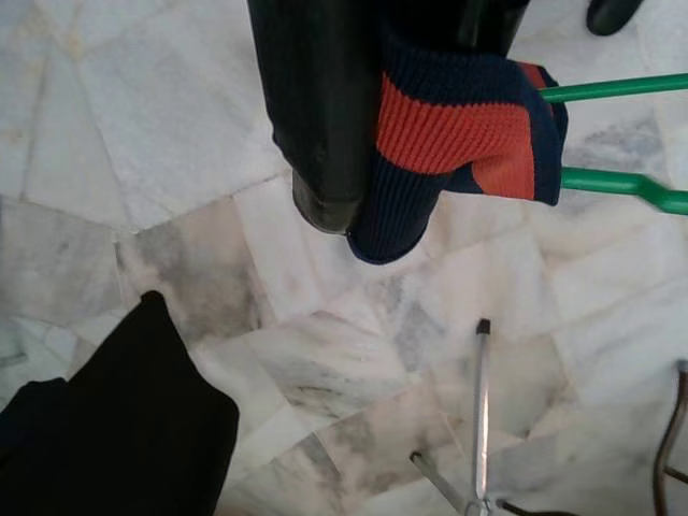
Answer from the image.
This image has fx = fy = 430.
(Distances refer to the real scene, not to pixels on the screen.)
- Please estimate how far the point at (199,338) lies from the point at (92,267).
- 27.2cm
- Which one's nearer, the point at (92,267) or the point at (376,135)?
- The point at (376,135)
- Given the point at (382,159) and the point at (88,244), return the one farther from the camera.
- The point at (88,244)
- Which one is deeper in the image, the point at (213,38) or the point at (549,255)?
- The point at (549,255)
- Are the camera and the point at (199,338) less than 130cm apart? Return a boolean.
- True
- how far between the point at (88,244) and the point at (213,38)
- 49.8cm
